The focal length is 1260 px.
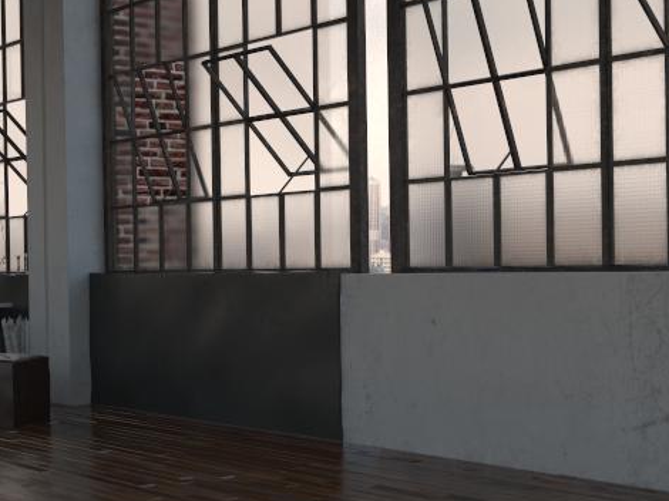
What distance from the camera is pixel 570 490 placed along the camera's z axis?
5.28 meters

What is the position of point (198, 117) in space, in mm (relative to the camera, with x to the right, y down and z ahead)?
(-849, -832, 7864)

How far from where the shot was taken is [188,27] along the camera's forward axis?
26.0ft

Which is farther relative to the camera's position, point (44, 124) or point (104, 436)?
point (44, 124)

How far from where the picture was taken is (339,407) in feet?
21.9

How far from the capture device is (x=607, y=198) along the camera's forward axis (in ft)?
18.4

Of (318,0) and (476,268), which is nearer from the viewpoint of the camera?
(476,268)

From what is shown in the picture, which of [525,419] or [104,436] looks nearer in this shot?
[525,419]

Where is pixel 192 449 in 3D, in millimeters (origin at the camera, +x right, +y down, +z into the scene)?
(-726, 1022, 6434)

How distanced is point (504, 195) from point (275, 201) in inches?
66.3

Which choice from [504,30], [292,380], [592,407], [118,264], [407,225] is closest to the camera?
[592,407]

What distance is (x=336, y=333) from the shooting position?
264 inches

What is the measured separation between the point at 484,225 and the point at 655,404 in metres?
1.27

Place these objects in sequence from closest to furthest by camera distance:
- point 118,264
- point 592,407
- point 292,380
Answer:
point 592,407
point 292,380
point 118,264

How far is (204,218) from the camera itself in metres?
7.83

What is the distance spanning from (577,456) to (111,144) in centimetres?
429

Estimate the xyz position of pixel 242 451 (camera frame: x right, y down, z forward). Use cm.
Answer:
(-46, 102, 634)

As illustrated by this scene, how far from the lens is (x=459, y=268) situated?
246 inches

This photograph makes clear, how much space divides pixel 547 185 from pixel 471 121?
62cm

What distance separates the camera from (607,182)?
18.5 ft

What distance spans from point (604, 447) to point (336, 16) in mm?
2779

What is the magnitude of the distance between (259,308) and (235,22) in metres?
1.75

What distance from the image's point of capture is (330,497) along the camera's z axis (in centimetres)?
511
